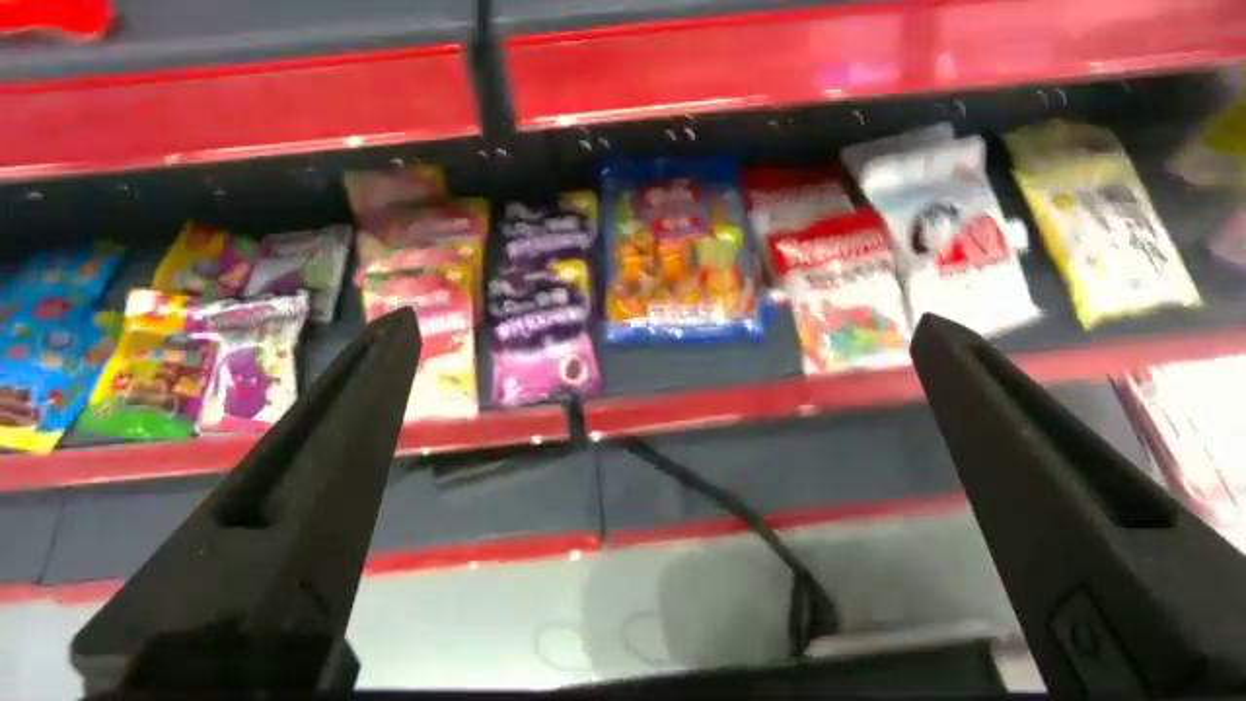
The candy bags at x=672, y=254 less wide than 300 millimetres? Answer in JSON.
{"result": true}
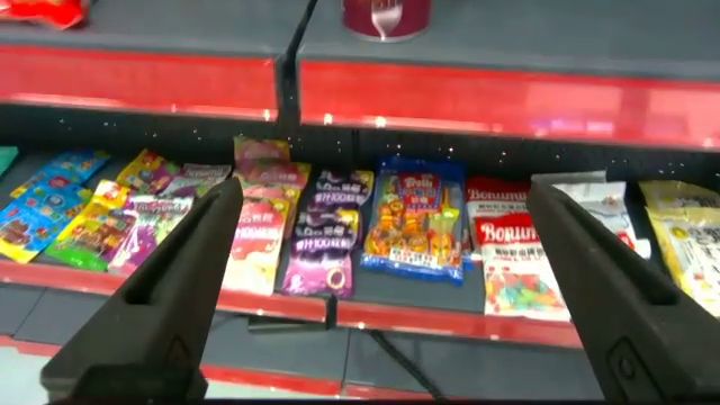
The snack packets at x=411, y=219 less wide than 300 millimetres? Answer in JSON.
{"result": true}
